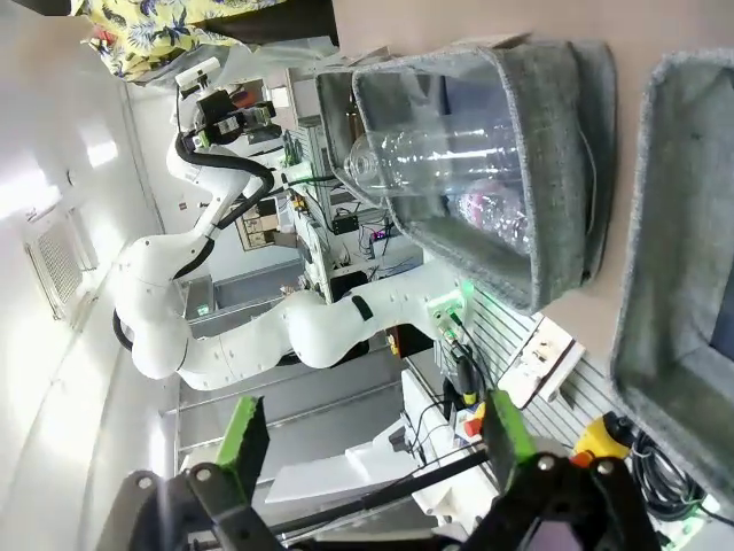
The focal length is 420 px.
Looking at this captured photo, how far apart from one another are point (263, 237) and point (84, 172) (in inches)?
70.77

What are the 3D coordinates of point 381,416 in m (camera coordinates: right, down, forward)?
(0.129, 1.204, 3.661)

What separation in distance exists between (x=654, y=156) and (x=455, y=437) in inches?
36.13

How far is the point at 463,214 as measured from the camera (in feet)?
1.565

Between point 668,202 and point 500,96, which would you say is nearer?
point 668,202

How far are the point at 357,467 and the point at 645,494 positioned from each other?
2.873 feet

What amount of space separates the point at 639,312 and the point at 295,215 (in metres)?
2.466

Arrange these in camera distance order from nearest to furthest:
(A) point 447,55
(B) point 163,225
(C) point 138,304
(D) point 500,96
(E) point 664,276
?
(E) point 664,276 < (A) point 447,55 < (D) point 500,96 < (C) point 138,304 < (B) point 163,225

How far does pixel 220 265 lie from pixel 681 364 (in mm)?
5297

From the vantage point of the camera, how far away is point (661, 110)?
0.523ft

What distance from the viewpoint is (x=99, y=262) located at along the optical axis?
2.913 m

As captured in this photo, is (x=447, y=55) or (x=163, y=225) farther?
(x=163, y=225)

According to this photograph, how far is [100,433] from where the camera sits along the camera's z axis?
2325 mm

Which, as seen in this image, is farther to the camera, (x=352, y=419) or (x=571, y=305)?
(x=352, y=419)

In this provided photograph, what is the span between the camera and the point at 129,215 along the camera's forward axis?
3850 millimetres

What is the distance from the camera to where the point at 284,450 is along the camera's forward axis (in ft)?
10.971

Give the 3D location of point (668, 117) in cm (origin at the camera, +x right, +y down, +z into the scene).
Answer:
(15.9, -8.8, 16.5)

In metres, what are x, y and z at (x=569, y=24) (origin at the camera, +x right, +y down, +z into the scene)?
(0.166, -0.214, 0.264)

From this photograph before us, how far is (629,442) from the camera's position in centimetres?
47.7

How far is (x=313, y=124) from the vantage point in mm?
2102

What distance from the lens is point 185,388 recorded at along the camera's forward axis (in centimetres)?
389.1

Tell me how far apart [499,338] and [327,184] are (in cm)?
147.1

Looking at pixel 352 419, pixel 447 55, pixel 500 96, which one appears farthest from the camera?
pixel 352 419
